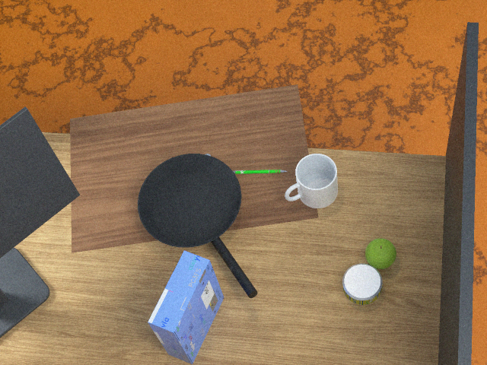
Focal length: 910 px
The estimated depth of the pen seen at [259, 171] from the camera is 2.12 metres.
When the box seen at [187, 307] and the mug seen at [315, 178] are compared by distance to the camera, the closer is the box.
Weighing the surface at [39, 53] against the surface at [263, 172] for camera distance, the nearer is the surface at [263, 172].
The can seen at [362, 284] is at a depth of 1.93 metres.
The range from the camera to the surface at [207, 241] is 2.03 metres.
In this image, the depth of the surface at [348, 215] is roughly 2.05 metres.
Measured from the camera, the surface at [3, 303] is 2.03 metres away.
